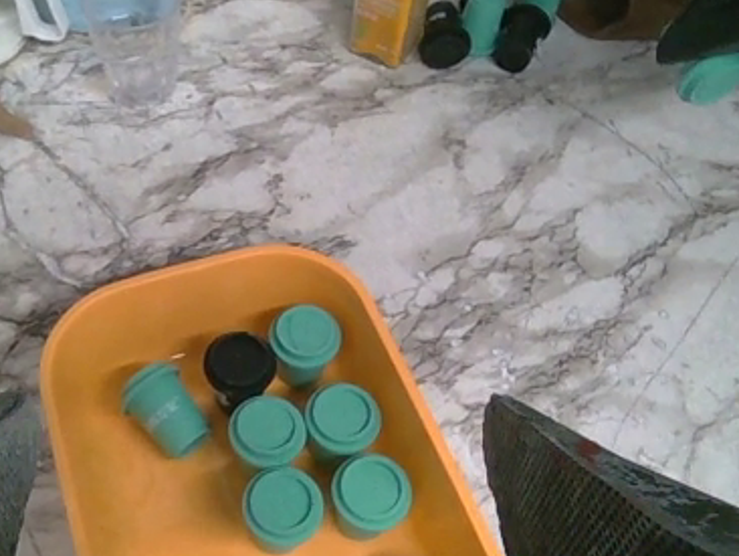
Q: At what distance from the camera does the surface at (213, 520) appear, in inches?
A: 14.8
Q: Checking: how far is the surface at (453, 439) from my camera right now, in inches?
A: 16.8
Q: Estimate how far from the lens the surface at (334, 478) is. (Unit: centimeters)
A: 36.1
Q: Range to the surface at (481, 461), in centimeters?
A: 42.2
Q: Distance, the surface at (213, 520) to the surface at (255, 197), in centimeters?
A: 21.3
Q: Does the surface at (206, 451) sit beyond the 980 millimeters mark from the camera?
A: No
